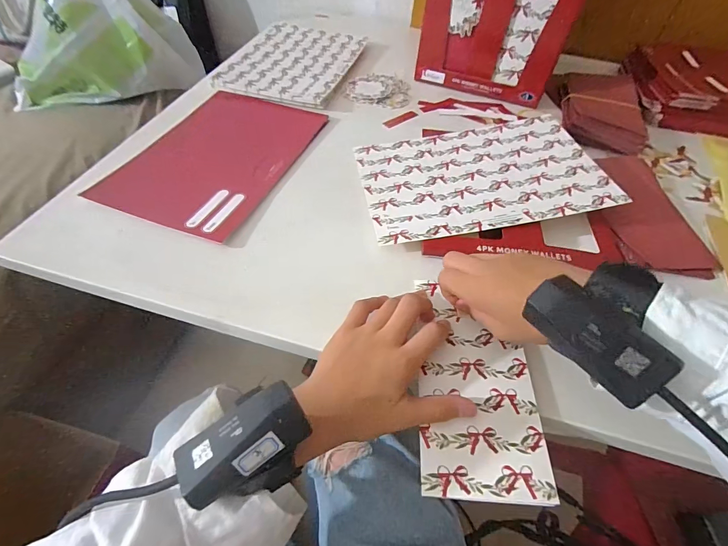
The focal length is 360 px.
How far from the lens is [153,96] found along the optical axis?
0.726 metres

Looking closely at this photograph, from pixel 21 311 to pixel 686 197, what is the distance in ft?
2.941

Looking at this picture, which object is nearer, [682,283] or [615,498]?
[682,283]

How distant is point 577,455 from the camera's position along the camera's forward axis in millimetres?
529

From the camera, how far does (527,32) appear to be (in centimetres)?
49.1

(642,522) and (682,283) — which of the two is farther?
(642,522)

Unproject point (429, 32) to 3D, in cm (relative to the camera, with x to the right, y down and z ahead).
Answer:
(9.7, -35.6, 53.6)

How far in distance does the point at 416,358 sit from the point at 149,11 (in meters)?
0.816

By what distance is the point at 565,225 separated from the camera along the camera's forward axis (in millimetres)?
386

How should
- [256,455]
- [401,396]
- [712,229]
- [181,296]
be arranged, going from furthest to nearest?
1. [712,229]
2. [181,296]
3. [401,396]
4. [256,455]

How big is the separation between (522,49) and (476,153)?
0.204 metres

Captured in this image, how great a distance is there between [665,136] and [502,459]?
55.3 cm

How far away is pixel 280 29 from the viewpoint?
0.660 metres

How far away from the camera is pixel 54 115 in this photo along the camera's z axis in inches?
26.20

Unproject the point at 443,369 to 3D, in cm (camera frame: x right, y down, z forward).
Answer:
(6.3, 7.6, 28.5)

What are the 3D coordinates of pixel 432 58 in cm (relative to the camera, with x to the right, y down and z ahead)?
(10.7, -33.2, 56.0)

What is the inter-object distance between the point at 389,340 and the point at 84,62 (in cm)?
76.3

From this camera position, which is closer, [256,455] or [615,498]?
[256,455]

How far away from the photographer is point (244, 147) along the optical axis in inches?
17.81

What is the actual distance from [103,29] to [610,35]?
2.988ft

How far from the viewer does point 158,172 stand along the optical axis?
0.413 meters

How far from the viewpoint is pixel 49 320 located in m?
0.562

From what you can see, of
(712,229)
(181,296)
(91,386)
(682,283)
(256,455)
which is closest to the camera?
(256,455)
